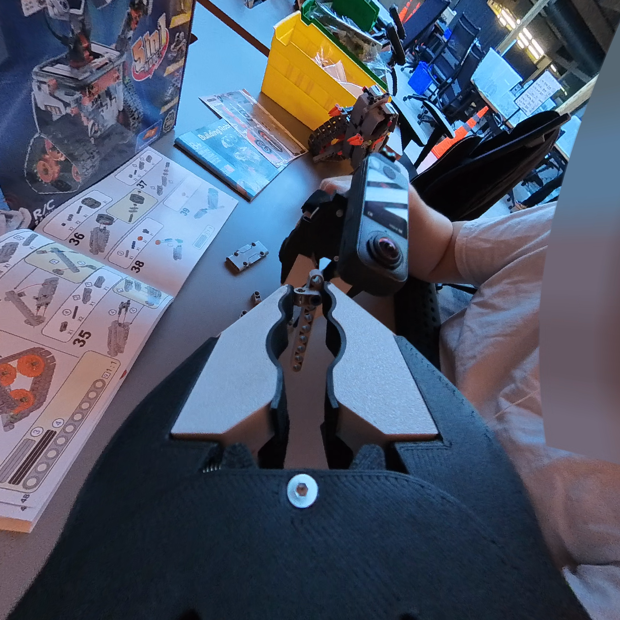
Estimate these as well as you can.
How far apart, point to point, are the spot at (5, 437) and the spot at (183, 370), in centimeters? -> Approximately 19.1 centimeters
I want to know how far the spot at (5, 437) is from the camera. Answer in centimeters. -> Approximately 16.9 centimeters
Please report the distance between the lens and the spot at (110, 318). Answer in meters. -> Approximately 0.212 meters
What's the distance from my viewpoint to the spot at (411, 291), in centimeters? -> Approximately 46.5 centimeters
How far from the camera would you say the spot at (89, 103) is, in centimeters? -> Approximately 20.8 centimeters
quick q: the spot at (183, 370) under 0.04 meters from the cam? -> No
